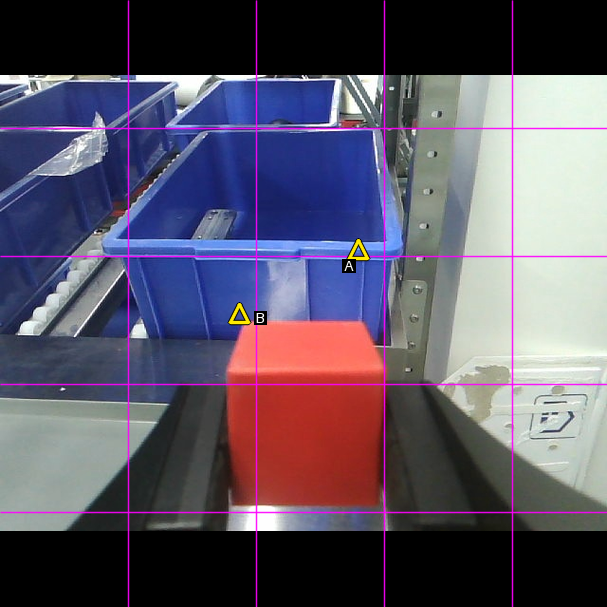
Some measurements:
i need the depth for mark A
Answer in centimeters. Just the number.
50.5
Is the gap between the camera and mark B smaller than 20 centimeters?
No.
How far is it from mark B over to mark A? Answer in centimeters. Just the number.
17.2
